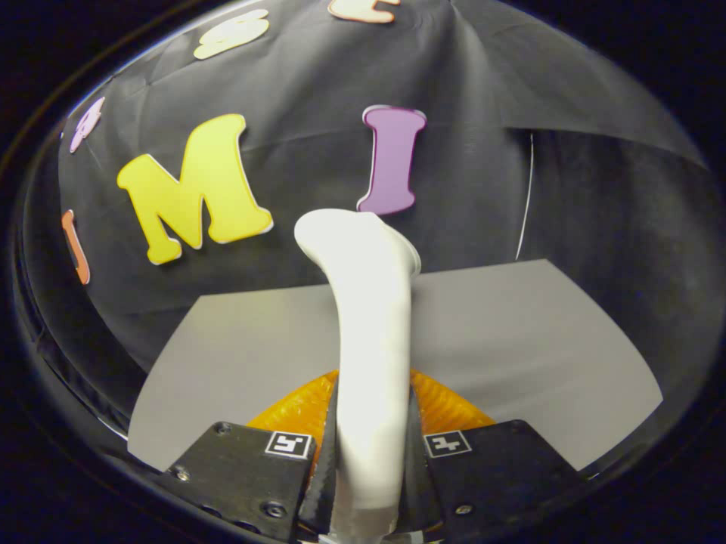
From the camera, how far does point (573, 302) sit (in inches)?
7.84

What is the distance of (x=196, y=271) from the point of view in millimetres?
499

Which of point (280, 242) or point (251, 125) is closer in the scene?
point (251, 125)

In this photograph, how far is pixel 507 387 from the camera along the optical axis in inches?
5.34

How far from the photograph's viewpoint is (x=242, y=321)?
0.797ft

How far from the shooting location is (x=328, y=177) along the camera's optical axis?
1.621 ft

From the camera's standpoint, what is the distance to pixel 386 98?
404 mm

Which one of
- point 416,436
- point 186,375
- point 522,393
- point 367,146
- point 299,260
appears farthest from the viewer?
point 299,260

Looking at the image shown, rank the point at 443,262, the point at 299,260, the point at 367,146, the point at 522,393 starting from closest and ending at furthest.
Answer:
the point at 522,393, the point at 367,146, the point at 299,260, the point at 443,262

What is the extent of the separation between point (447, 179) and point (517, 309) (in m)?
0.473

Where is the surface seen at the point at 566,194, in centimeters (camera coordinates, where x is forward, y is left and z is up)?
(35.6, -43.4, 19.6)

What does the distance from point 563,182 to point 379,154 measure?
427 millimetres

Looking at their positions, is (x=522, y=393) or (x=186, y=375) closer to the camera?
(x=522, y=393)

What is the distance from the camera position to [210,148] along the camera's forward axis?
14.12 inches

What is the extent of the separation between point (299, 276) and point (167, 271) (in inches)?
14.49

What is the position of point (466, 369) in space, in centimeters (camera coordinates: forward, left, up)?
(16.1, -7.9, -8.6)

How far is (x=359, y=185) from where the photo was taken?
528 mm

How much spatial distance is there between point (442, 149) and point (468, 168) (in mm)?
86

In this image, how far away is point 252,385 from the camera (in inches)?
6.42

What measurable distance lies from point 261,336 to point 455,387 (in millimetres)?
183

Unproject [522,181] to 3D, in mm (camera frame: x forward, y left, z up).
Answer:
(475, -396, 265)

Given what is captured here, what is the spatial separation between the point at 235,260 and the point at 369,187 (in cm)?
36.9
